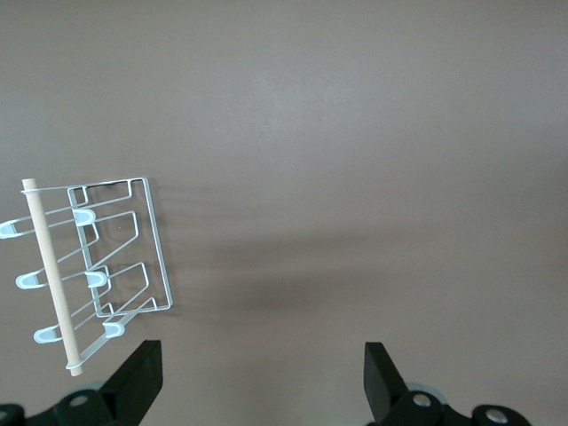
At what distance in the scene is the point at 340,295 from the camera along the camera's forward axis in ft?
1.92

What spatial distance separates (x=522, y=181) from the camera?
1.774ft

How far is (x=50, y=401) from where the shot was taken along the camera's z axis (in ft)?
2.10

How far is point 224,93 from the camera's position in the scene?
53.3 cm

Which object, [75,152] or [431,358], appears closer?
[75,152]

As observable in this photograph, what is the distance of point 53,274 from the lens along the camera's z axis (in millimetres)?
413

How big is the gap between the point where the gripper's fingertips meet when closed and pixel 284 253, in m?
0.41

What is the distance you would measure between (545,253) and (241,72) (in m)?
0.57

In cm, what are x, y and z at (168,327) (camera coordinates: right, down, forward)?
(-21.0, 19.6, 60.6)

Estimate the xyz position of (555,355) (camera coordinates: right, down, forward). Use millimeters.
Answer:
(463, 239, 589)

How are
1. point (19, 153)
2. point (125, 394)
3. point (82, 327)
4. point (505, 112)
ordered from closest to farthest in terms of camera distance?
point (125, 394) < point (505, 112) < point (19, 153) < point (82, 327)

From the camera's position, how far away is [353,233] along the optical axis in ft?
1.85

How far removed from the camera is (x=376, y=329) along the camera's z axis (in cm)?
59.2

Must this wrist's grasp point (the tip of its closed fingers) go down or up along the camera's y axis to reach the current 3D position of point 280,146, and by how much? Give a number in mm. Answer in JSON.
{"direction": "up", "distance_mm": 173}

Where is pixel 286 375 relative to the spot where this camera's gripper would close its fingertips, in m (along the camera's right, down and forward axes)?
(0.009, 0.222, 0.449)

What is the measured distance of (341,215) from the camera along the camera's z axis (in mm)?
560

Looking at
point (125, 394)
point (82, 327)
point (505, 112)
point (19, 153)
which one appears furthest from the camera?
point (82, 327)

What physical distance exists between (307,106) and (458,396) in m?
0.57

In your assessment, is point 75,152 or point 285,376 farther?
point 285,376

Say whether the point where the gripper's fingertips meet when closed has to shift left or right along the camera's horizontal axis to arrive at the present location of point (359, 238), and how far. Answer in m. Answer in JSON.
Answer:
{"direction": "right", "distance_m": 0.130}

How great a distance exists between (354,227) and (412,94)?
22.4 cm

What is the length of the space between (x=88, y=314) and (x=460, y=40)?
75.4cm

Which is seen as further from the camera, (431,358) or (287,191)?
(431,358)

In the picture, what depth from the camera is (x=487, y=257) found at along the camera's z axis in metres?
0.56

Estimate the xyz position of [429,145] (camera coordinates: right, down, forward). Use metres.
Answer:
(0.224, -0.112, 0.536)

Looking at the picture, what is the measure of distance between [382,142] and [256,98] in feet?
0.68

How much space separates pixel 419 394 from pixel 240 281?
1.637 feet
